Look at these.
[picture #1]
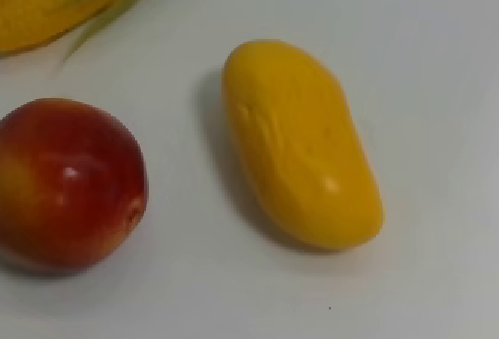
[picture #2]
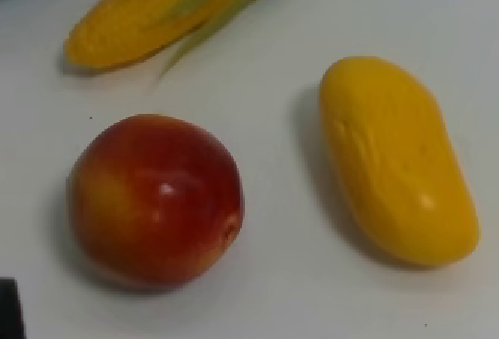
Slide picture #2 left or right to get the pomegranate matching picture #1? Left
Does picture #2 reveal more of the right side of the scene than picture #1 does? No
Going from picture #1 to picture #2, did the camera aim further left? Yes
